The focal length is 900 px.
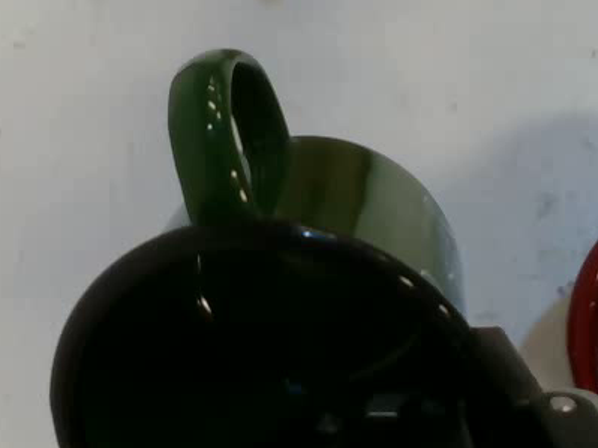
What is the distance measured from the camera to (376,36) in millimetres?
381

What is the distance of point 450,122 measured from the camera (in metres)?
0.365

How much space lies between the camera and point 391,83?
37.5 cm

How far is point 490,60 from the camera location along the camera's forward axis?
0.366m

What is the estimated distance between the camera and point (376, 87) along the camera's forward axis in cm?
37.6

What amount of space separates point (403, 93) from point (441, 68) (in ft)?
0.060

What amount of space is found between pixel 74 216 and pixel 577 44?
22.4cm

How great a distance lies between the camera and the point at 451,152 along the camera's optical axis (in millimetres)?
362

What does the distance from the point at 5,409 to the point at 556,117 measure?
0.851ft

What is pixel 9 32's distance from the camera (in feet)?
1.419

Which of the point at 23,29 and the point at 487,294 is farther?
the point at 23,29

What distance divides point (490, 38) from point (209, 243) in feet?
0.797

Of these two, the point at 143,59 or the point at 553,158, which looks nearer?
the point at 553,158

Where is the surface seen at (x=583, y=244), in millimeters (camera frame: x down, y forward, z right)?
(8, 341, 107)

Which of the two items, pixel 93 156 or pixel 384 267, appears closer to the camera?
pixel 384 267

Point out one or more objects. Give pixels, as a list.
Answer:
- green mug [316, 256]

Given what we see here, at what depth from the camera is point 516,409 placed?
0.145 m

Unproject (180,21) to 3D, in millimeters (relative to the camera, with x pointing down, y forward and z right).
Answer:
(-91, 409, -53)
